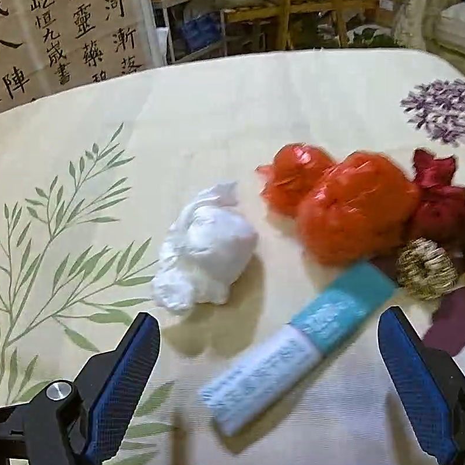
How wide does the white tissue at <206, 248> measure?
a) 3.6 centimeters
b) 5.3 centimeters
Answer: a) 3.6 centimeters
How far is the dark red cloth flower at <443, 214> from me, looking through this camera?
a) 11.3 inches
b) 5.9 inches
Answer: b) 5.9 inches
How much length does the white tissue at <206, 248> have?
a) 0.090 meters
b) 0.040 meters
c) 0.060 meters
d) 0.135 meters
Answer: c) 0.060 meters
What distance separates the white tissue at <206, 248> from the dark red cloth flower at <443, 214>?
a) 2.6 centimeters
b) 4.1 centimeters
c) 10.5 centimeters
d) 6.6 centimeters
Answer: c) 10.5 centimeters
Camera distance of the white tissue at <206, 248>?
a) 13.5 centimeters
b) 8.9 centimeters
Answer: a) 13.5 centimeters
